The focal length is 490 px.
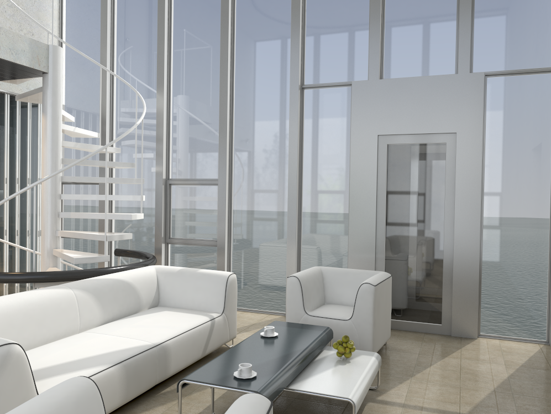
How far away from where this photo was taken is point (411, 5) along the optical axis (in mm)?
5301

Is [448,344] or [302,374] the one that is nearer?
[302,374]

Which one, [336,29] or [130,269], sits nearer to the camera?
[130,269]

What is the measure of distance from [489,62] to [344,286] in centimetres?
273

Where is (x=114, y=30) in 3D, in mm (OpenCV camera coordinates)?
(-2201, -2417, 6711)

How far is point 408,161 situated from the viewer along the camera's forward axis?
17.2 feet

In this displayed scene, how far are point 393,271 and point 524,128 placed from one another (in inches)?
77.0

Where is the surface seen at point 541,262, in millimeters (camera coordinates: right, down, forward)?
(2642, 552, 4877)

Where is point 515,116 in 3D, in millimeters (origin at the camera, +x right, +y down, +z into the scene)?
(2417, -910, 4948)

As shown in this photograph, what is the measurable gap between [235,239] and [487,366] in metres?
3.13

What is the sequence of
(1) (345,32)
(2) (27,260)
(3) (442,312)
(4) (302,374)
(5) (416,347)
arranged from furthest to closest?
(2) (27,260), (1) (345,32), (3) (442,312), (5) (416,347), (4) (302,374)

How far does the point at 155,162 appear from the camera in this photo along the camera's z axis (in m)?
6.50

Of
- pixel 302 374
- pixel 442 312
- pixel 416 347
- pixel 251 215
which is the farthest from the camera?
pixel 251 215

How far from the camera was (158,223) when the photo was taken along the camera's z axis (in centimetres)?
635

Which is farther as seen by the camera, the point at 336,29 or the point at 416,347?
the point at 336,29

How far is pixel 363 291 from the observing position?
4115 mm

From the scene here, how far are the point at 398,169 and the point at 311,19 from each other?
2033 millimetres

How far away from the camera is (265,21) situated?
5913 mm

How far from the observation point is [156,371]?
11.1 ft

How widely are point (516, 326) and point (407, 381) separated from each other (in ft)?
6.05

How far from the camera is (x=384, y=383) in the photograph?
3.74 meters

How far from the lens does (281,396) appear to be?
136 inches

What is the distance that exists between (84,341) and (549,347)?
422 centimetres
